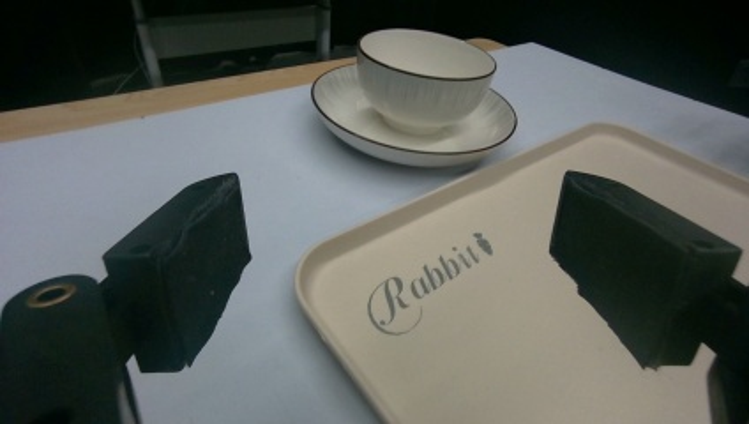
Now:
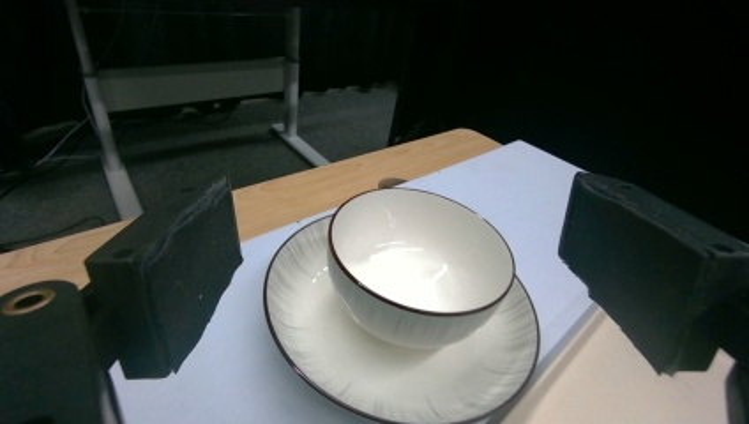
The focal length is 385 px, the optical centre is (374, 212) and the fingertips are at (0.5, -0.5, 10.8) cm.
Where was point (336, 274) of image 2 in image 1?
[369, 67]
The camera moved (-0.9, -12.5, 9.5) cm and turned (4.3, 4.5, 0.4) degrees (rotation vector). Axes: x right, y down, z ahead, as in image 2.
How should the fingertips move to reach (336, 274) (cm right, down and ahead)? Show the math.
Match in image 1: (369, 67)
Lens distortion: small
Without the rotation = (369, 67) rotated by (-4.3, -4.5, -0.4) degrees = (338, 99)
Parallax in y = 99 − 274 = -175 px
Pixels from centre = 99 − 212 = -113 px
Depth = (focal length × move down − pixels from centre × move ahead) / parallax = (385 × (-12.5) − (-113) × 9.5) / (-175) = (-4812.5 − (-1073.5)) / (-175) = -3739 / (-175) = 21.4 cm
Right of the camera = (x − centre x) × depth / focal length = (336 − 374) × 21.4 / 385 = -2.1 cm
Down from the camera = (y − centre y) × depth / focal length = (274 − 212) × 21.4 / 385 = 3.4 cm
Offset = (right, down, depth) − fingertips = (-2.1, 3.4, 21.4) − (0.5, -0.5, 10.8) = (-2.6, 3.9, 10.6) cm
Between the fingers? no
